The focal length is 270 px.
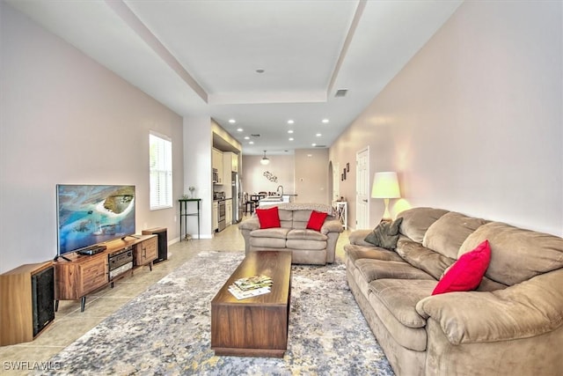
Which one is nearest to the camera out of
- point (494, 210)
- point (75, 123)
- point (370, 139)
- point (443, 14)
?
point (494, 210)

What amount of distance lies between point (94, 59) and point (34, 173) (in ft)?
5.66

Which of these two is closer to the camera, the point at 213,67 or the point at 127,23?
the point at 127,23

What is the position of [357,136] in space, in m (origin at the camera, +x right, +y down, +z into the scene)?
(1.88, -1.28, 6.59)

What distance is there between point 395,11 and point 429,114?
1.21 m

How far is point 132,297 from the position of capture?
3.00 m

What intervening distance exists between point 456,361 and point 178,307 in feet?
7.91

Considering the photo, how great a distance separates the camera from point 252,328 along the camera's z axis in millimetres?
1899

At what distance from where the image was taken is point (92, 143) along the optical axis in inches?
137

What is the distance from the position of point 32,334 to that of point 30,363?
0.37 m

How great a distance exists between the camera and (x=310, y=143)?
1073 cm

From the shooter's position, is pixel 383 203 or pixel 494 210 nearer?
pixel 494 210

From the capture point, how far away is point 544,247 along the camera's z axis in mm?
1445

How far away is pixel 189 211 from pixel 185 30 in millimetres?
4031

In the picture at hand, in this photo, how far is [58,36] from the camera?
9.62 ft

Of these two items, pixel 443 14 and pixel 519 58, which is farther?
pixel 443 14

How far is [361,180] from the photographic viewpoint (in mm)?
6441

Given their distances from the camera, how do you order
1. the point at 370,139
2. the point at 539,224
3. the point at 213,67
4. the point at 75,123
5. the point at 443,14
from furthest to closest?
the point at 370,139 → the point at 213,67 → the point at 75,123 → the point at 443,14 → the point at 539,224

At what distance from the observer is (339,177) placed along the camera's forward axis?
9547mm

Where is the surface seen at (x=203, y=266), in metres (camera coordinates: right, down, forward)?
(-1.20, 1.21, 4.11)

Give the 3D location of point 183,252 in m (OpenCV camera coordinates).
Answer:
(-1.84, 1.20, 5.00)

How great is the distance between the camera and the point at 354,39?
9.93ft

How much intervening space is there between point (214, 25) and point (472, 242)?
3.36m
